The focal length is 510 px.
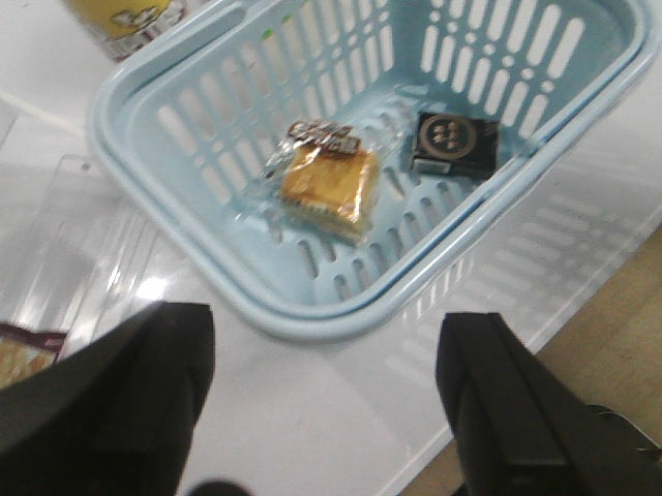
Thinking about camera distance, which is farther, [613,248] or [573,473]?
[613,248]

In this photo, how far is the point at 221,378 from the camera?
1.366ft

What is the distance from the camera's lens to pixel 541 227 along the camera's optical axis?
0.447 metres

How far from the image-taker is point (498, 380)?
8.7 centimetres

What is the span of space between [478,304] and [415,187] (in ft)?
0.388

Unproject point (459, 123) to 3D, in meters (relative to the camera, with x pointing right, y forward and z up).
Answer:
(0.115, 0.457, 0.091)

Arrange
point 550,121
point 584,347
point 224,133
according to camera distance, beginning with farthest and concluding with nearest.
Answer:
point 584,347, point 224,133, point 550,121

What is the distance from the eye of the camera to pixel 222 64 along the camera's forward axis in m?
0.356

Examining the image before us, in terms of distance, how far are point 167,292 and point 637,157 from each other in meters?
0.444

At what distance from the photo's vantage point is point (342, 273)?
43.7 centimetres

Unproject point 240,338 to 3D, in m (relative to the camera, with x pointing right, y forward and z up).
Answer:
(-0.077, 0.429, -0.096)

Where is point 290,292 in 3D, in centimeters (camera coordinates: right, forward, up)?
(-3.6, 43.4, -5.8)

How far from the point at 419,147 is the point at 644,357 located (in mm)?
978

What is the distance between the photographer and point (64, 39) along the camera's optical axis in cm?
60.2

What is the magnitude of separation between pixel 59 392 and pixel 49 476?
0.012m

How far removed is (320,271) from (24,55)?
0.452 m

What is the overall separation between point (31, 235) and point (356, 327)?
1.298ft

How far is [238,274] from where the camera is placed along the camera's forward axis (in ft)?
0.822

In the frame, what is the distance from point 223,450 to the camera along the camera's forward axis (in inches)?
15.48

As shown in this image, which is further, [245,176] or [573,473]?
[245,176]

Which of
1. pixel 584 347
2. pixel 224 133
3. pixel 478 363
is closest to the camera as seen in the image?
pixel 478 363

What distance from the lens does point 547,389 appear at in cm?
8.5

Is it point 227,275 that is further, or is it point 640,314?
point 640,314
